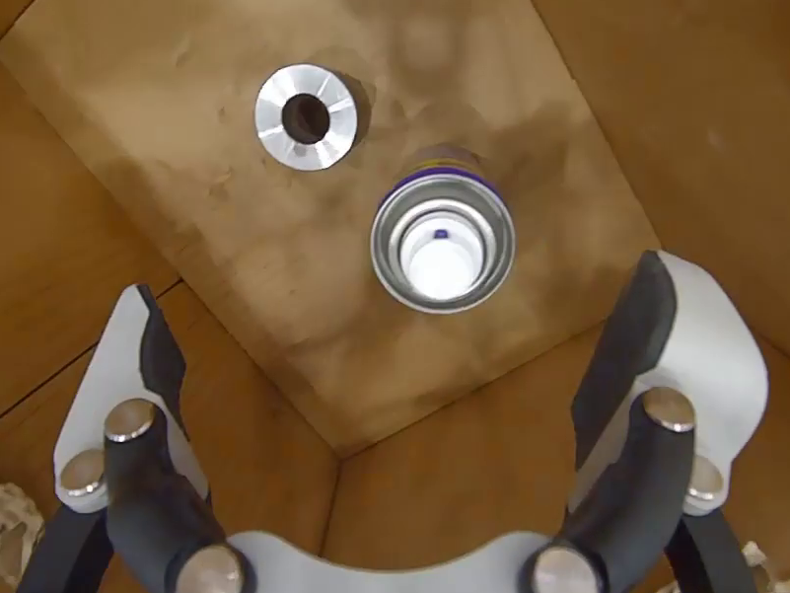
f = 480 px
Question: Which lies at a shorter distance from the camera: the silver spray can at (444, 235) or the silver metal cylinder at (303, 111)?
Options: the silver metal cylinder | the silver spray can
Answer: the silver spray can

